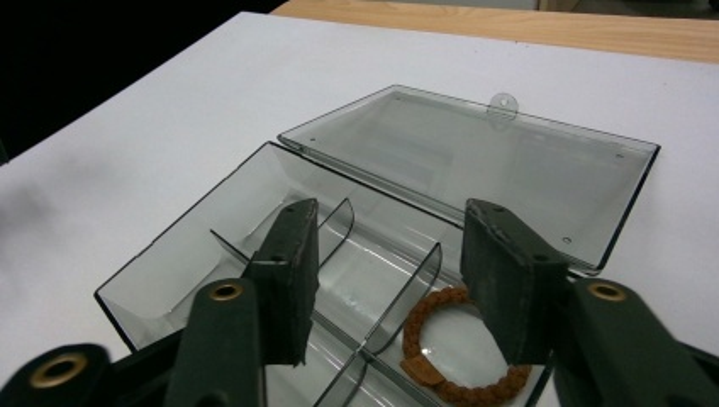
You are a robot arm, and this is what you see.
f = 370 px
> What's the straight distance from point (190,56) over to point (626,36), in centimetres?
47.3
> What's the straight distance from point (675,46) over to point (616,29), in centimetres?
4.8
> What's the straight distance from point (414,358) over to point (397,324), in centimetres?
1.7
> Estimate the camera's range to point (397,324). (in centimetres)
17.0
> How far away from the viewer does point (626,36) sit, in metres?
0.306
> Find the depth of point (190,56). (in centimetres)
47.1
